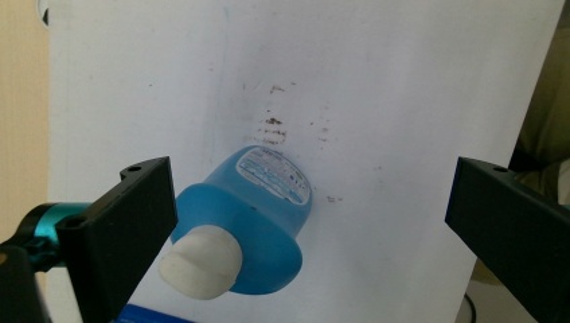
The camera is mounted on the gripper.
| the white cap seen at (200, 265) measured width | 3.1 cm |
